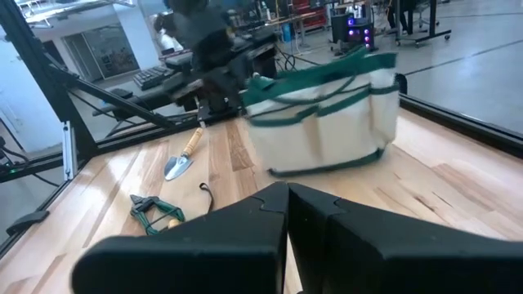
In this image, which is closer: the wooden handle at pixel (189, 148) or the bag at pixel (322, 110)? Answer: The bag
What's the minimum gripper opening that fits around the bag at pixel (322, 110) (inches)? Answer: 8.0 in
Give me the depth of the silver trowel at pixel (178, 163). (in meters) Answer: 0.521 m
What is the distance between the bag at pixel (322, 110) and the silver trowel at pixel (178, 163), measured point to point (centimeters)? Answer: 31.0 cm
